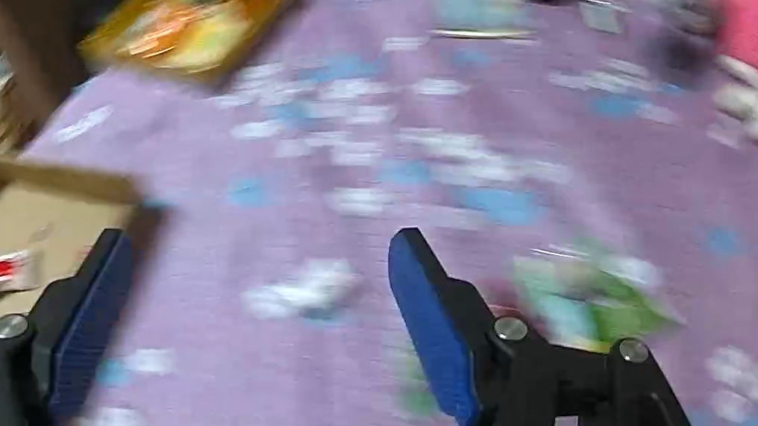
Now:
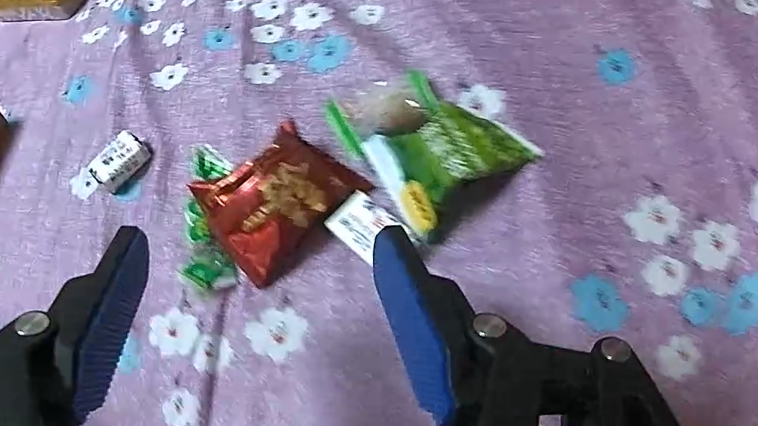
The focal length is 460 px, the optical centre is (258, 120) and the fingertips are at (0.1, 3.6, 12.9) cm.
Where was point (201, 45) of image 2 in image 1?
[386, 175]
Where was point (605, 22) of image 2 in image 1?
[721, 200]
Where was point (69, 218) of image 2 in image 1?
[261, 336]
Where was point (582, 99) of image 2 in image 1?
[700, 271]
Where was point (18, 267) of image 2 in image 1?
[201, 378]
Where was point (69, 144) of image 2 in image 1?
[246, 252]
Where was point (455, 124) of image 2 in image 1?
[621, 292]
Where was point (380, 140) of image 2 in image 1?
[571, 303]
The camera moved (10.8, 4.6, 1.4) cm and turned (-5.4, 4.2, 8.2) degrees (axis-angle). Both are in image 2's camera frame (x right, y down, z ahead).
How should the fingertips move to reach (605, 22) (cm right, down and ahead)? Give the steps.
In image 1: (721, 200)
Lens distortion: too large to triangulate
Depth by eye ≈ 19.7 cm
Right of the camera ≈ 19.2 cm
Down from the camera ≈ -5.4 cm
From the fingertips = (right, down, depth) − fingertips = (19.2, -5.4, 19.7) − (0.1, 3.6, 12.9) = (19.1, -9.0, 6.8) cm
If I closed now, would that point be between the fingertips? no
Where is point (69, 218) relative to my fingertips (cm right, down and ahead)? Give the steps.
In image 1: (261, 336)
Lens distortion: too large to triangulate
Depth by eye ≈ 24.8 cm
Right of the camera ≈ -11.1 cm
Down from the camera ≈ 5.8 cm
From the fingertips = (right, down, depth) − fingertips = (-11.1, 5.8, 24.8) − (0.1, 3.6, 12.9) = (-11.2, 2.2, 11.9) cm
If I closed now, would that point be between the fingertips? no
